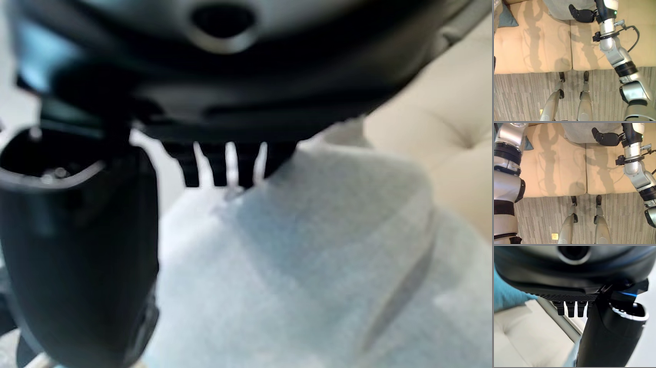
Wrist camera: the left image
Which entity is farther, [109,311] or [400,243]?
[400,243]

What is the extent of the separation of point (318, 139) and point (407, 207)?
7.0 cm

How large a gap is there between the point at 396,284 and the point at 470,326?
46 mm

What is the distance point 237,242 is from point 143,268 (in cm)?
8.0

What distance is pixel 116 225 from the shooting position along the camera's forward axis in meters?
0.062

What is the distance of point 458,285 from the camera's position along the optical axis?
5.47 inches

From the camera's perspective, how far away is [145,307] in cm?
8.3

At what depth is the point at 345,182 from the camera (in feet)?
0.450

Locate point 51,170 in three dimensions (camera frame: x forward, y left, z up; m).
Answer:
(0.056, 0.047, 0.005)

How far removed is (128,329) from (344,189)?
0.124 m

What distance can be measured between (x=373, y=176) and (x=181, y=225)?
12.8 centimetres

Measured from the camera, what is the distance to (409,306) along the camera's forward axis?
13.7 centimetres

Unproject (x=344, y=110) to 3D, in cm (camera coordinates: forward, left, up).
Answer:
(6.3, -2.7, 2.2)

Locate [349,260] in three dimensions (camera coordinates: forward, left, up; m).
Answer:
(0.142, -0.064, -0.042)

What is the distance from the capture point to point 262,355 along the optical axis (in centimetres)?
15.3

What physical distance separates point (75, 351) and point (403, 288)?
0.160 metres

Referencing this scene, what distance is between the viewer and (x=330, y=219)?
147 mm

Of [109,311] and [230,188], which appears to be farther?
[230,188]

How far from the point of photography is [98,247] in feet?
0.198

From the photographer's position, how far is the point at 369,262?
0.460 ft

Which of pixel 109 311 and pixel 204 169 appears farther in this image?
pixel 204 169
